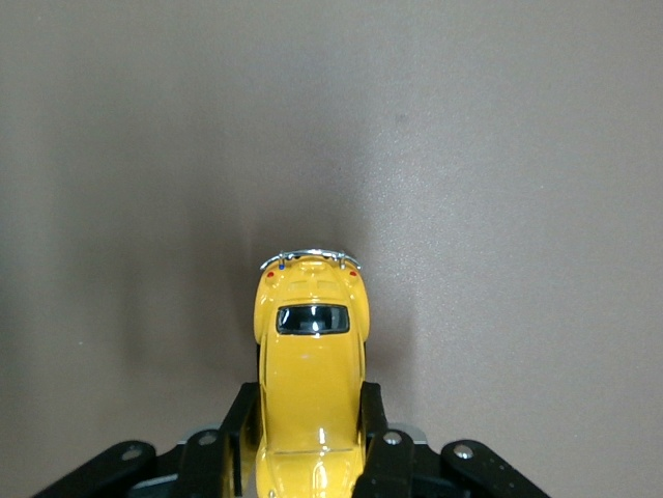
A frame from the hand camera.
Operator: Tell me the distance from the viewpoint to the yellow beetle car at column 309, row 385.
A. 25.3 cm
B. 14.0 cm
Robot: B. 14.0 cm
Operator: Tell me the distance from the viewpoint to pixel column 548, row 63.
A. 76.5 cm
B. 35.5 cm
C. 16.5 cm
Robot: C. 16.5 cm
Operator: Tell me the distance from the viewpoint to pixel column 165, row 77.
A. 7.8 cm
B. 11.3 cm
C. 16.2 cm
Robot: C. 16.2 cm
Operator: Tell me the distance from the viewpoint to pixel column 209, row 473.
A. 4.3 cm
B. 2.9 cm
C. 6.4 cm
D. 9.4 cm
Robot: D. 9.4 cm
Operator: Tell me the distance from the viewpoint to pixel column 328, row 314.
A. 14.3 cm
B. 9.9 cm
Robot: A. 14.3 cm
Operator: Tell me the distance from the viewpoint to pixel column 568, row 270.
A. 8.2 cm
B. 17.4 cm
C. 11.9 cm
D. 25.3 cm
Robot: B. 17.4 cm
